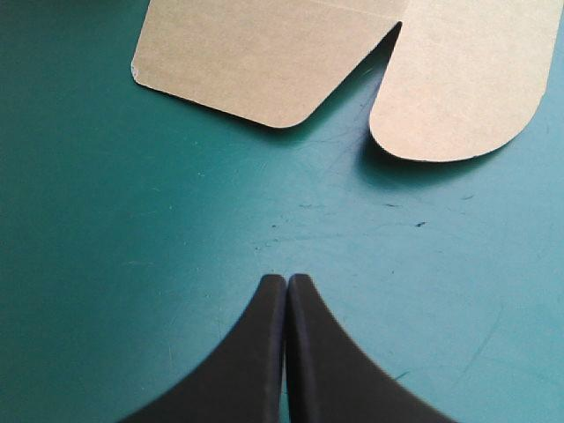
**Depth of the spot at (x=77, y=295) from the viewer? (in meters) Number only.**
0.220

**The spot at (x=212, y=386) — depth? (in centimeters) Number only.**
6.8

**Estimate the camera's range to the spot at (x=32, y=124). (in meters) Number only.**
0.262

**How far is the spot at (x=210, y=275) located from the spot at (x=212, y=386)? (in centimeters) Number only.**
15.8

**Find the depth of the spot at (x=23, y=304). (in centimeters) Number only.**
21.8

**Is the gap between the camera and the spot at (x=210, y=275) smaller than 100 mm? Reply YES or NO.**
NO

